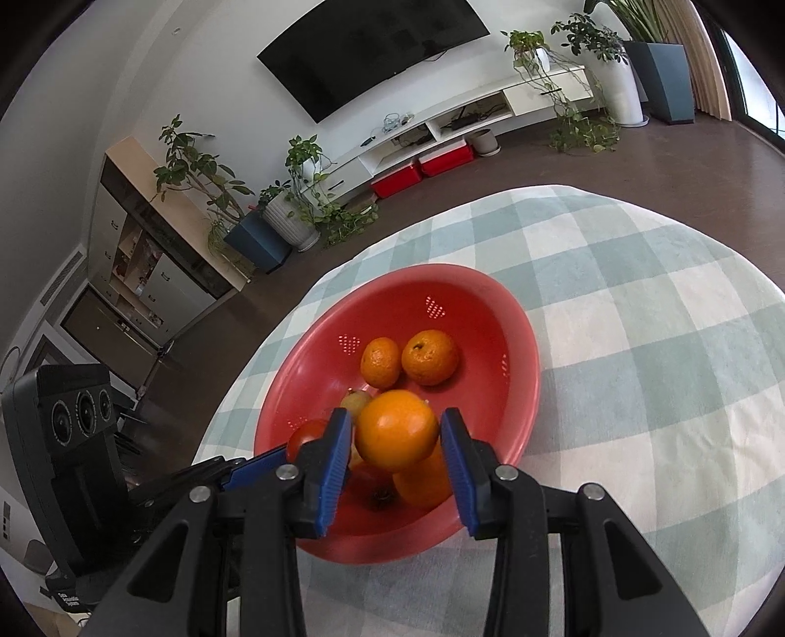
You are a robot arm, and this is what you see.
- width (the orange at <396, 432>) (meters): 0.04
- distance between the orange at <396, 432> and the red basket at <494, 388> (meters): 0.08
- the orange at <396, 432> z distance from camera (meters): 0.12
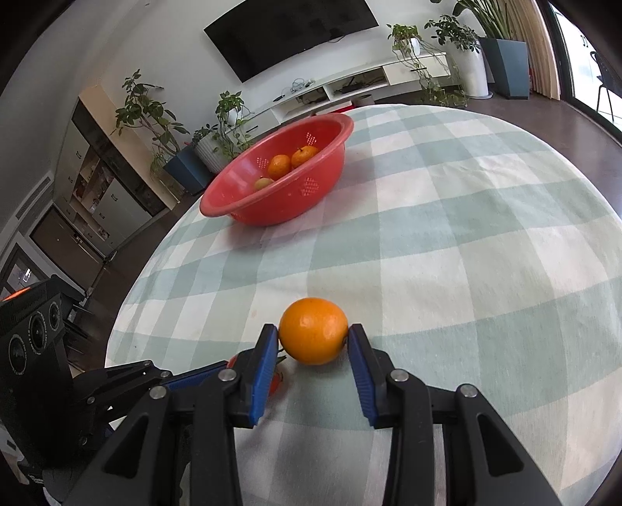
- distance between the red basket at <232, 194> and the orange at <314, 325> (meters): 0.24
- the red basket z distance from camera (meters): 0.29
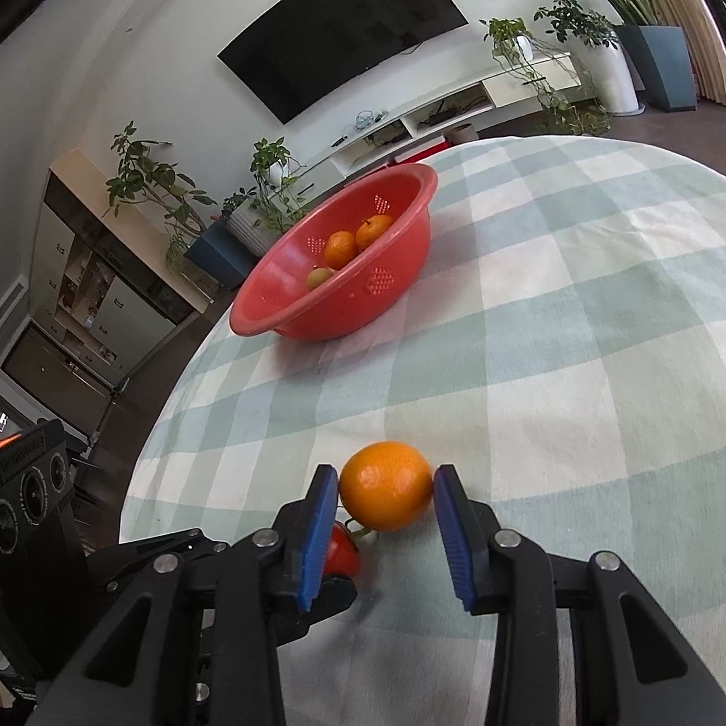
- distance between the orange at <387, 479> and the tomato at <341, 560> (meters): 0.04
- the tomato z distance from camera (meters): 0.12
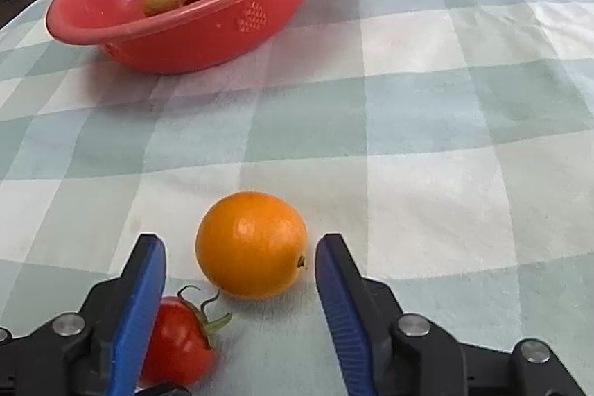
- distance between the orange at <250, 243> and the red basket at <96, 7> (meters): 0.23
- the orange at <250, 243> z distance from camera (meters): 0.13
